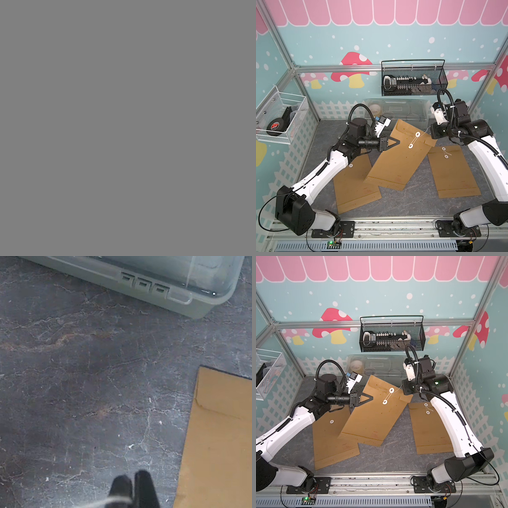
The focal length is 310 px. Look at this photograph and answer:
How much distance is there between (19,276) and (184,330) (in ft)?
0.867

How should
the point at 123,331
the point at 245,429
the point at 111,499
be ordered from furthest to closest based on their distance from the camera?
the point at 123,331 → the point at 245,429 → the point at 111,499

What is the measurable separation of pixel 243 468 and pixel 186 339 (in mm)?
171

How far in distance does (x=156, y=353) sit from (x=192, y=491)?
0.555 feet

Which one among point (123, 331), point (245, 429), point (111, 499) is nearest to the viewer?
point (111, 499)

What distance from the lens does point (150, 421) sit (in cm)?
42.0

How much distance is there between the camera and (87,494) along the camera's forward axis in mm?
415

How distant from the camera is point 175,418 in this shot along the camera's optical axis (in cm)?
41.9

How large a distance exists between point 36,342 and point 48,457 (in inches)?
5.89

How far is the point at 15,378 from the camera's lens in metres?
0.440

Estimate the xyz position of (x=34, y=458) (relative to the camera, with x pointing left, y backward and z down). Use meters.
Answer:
(0.121, -0.425, 0.090)

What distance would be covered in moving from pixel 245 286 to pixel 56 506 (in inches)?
14.95

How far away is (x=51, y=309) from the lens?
0.450m

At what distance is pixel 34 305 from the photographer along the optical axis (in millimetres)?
452

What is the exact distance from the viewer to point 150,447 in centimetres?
41.6

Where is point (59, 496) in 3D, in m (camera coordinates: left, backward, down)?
(0.084, -0.417, 0.130)

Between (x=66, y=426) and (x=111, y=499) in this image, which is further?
(x=66, y=426)

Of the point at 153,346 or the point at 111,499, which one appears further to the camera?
the point at 153,346

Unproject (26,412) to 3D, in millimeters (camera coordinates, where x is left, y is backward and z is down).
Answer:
(136, -433, 34)

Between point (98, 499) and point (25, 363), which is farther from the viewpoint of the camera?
point (25, 363)

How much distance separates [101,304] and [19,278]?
0.137 meters

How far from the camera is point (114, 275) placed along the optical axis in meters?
0.335

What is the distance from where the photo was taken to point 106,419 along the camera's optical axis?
0.425 m
